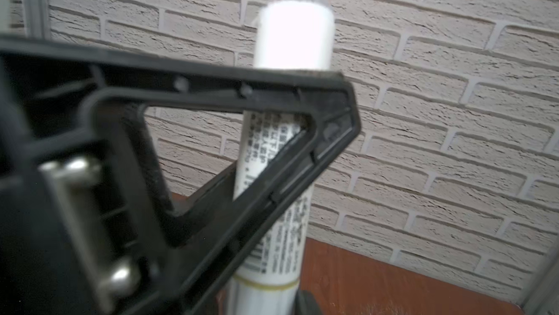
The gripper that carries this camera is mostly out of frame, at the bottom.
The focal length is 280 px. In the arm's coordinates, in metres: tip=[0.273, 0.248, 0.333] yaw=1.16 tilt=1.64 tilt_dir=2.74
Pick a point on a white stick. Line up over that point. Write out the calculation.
White stick: at (292, 38)
Going straight down, the gripper lands at: (252, 308)
Offset right in the picture ~ -0.002 m
Offset up in the picture ~ 0.015 m
Picture right, in the arm's axes = (cos(yaw), sin(yaw)) = (cos(1.16), sin(1.16)) = (0.399, 0.917)
Picture up, in the arm's axes = (-sin(yaw), cos(yaw)) = (-0.917, 0.399)
Move = offset right * picture right + offset up * picture up = -0.002 * (0.399, 0.917) + 0.015 * (-0.917, 0.399) = (-0.015, 0.004) m
Goal = tip + move = (0.273, 0.248) + (-0.015, 0.004) = (0.258, 0.252) m
Distance to move = sqrt((-0.015)**2 + 0.004**2) = 0.016 m
Lined up already (within 0.02 m)? 0.016 < 0.02, so yes
